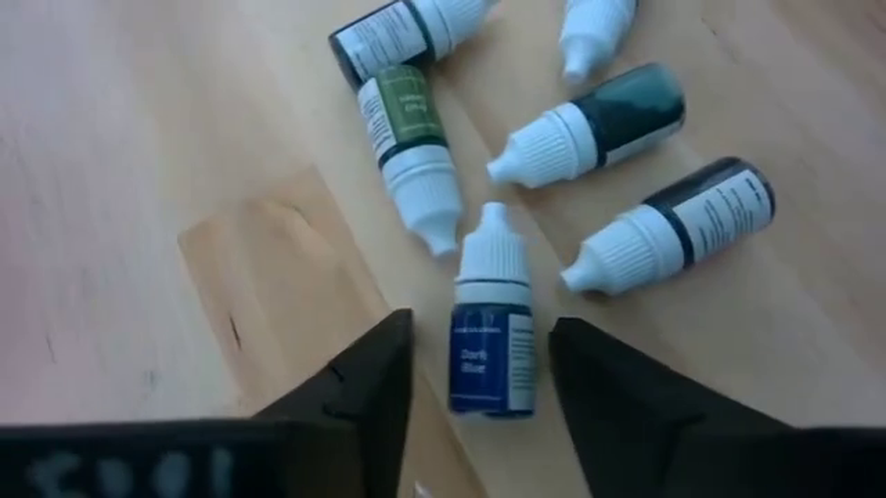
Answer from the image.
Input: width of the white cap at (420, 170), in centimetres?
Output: 1.5 centimetres
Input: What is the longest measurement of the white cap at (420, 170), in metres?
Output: 0.026 metres
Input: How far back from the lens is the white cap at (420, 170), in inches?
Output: 4.1 inches
